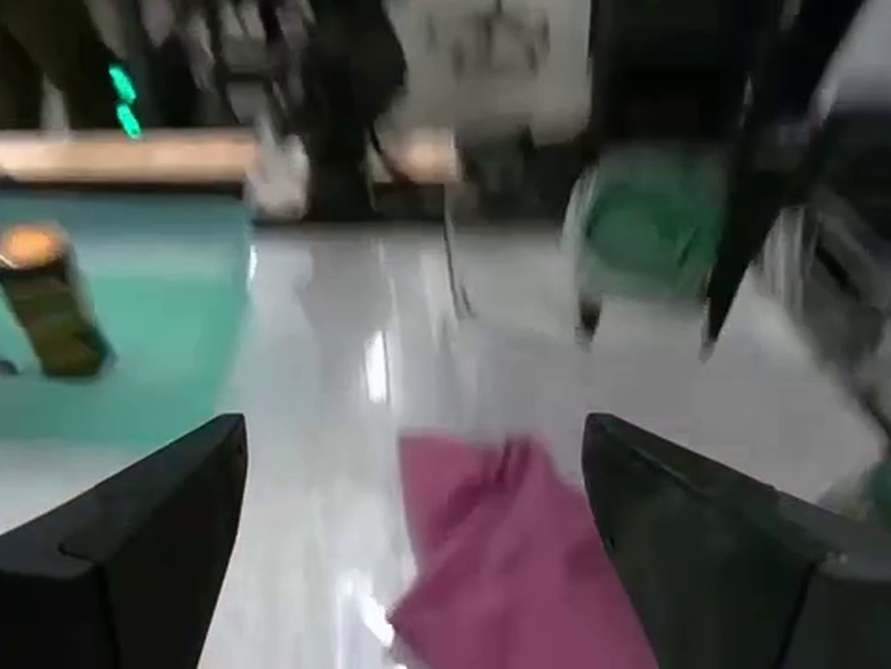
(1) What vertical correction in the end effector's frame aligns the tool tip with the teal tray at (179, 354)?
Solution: down 10.6 cm
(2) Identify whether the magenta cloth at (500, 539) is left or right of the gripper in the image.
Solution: right
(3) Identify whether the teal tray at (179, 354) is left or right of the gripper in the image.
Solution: left
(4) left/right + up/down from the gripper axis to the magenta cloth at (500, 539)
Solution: right 5.9 cm / down 15.0 cm
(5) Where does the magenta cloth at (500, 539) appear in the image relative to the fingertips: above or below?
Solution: below
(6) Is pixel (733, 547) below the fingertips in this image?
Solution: yes
